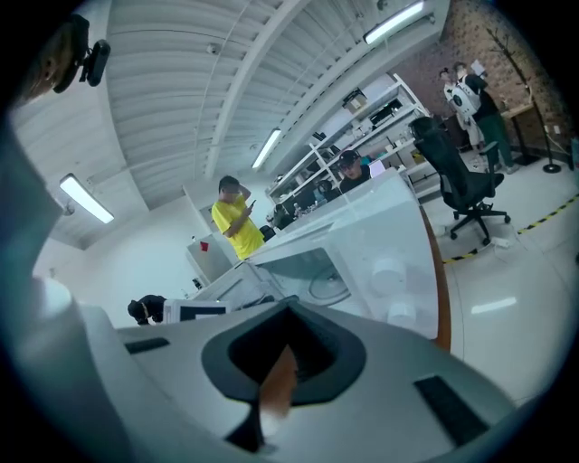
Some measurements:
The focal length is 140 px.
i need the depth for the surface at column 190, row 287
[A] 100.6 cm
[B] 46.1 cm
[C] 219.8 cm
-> [C] 219.8 cm
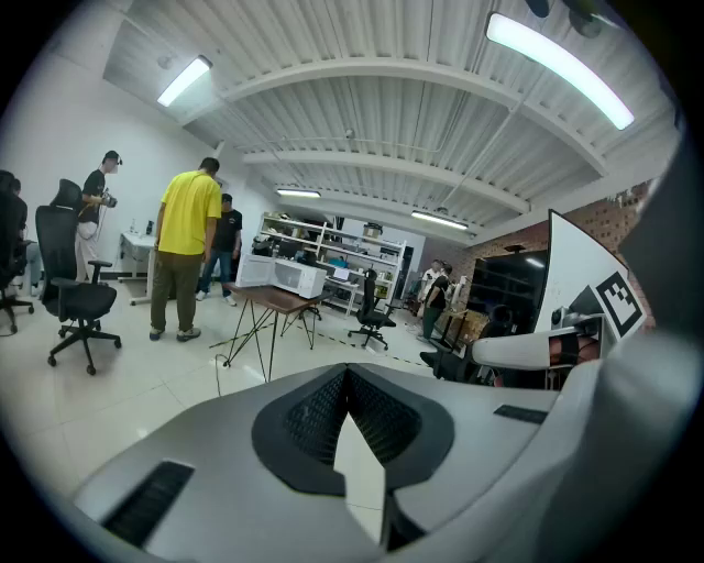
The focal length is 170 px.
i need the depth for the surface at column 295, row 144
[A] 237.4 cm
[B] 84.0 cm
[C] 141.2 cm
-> [A] 237.4 cm
